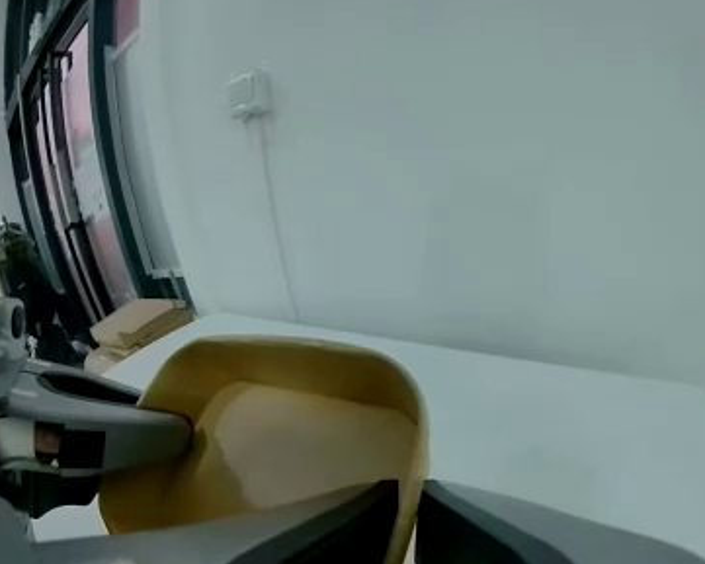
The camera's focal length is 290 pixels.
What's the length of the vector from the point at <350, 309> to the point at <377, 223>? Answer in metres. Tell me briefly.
As the crow flies, the point at <350, 309> to the point at <377, 223> is 0.195 m.
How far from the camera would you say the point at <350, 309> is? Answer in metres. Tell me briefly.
The estimated depth of the point at <350, 309> from the camera is 0.637 m.
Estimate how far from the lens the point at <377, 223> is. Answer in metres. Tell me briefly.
The range from the camera to the point at <377, 223> is 0.547 m.
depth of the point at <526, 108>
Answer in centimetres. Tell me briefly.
Seen from the camera, the point at <526, 108> lies at a depth of 37.2 cm.
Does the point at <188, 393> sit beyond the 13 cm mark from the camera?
Yep
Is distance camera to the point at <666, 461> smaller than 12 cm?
Nope
